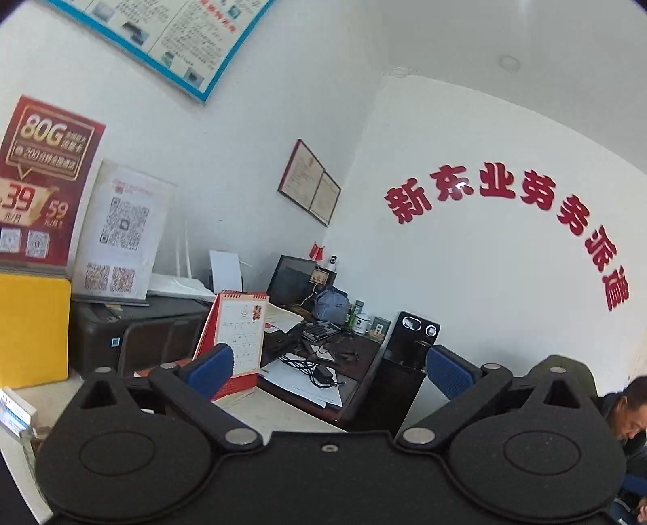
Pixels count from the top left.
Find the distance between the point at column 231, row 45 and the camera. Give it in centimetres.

81.0 cm.

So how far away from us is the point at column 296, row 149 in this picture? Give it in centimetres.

153.6 cm.

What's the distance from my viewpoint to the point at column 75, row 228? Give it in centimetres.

43.4 cm.

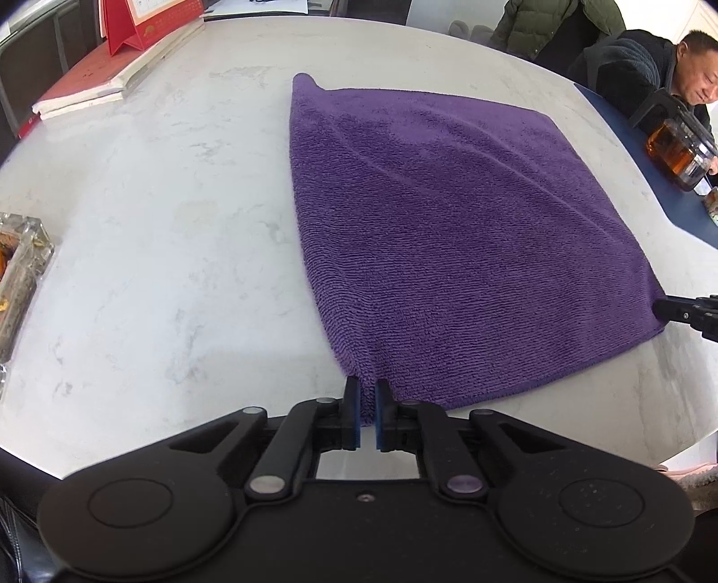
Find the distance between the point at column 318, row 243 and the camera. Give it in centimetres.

19.9 cm.

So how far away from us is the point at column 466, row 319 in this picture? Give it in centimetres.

19.5 cm.

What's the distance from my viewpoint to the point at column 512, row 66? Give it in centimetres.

43.6 cm.

